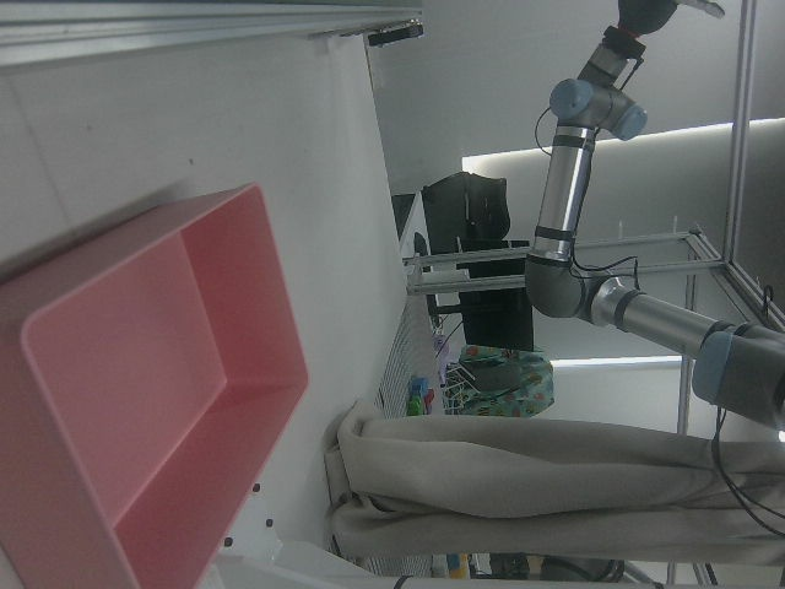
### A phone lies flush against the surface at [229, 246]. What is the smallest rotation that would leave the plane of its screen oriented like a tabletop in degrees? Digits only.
89

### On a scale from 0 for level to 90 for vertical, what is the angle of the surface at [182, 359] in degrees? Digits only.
0

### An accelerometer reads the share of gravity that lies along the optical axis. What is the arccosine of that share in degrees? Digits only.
77

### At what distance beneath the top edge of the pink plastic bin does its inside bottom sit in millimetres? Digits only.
99

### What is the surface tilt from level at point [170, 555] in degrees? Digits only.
89

